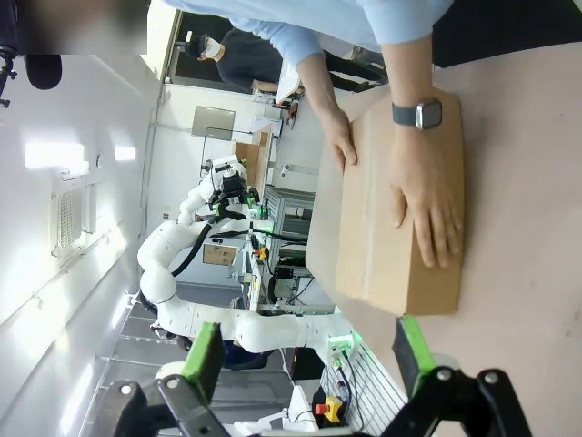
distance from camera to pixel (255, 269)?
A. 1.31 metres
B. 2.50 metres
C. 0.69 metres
B
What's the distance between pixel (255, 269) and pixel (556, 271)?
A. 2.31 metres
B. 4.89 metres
A
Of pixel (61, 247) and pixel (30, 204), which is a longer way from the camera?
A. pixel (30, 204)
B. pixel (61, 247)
B
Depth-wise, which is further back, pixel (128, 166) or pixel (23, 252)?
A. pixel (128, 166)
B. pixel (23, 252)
A
